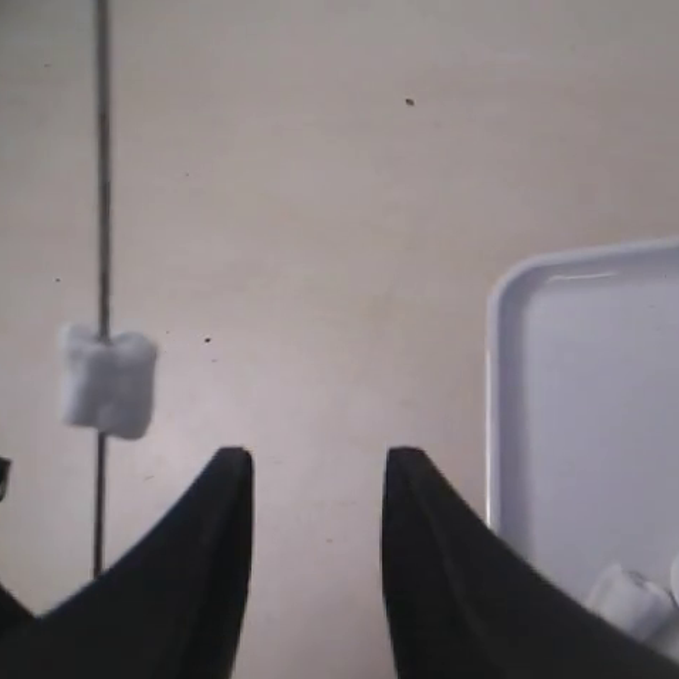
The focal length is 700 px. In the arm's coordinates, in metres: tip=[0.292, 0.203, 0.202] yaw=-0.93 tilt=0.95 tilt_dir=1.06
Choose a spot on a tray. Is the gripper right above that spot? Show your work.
Tray: pixel (632, 355)
Spot straight below the gripper: (571, 607)
Error right in the image ≈ 0.043 m
Error up in the image ≈ 0.108 m
Image right, in the arm's axes = (cos(yaw), sin(yaw)) = (cos(-0.93), sin(-0.93)) = (0.598, -0.802)
Image up, in the arm's axes = (-sin(yaw), cos(yaw)) = (0.802, 0.598)
Move = error right × image right + error up × image up = 0.043 × (0.598, -0.802) + 0.108 × (0.802, 0.598) = (0.112, 0.030) m
Goal = tip + move = (0.292, 0.203) + (0.112, 0.030) = (0.404, 0.233) m
Distance to move = √(0.112² + 0.030²) = 0.116 m
Lined up (within 0.02 m)? 0.116 ≥ 0.02, so no
